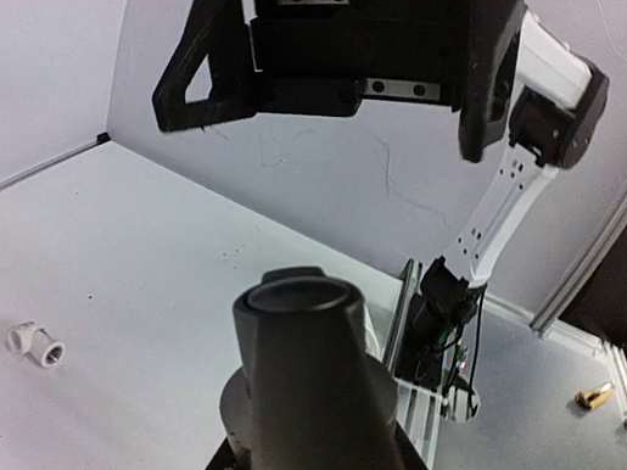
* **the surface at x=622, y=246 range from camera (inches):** 43
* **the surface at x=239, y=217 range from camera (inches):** 31
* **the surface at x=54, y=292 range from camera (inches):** 19
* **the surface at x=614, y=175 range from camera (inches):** 23
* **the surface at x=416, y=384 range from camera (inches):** 22
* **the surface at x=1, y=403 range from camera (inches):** 13
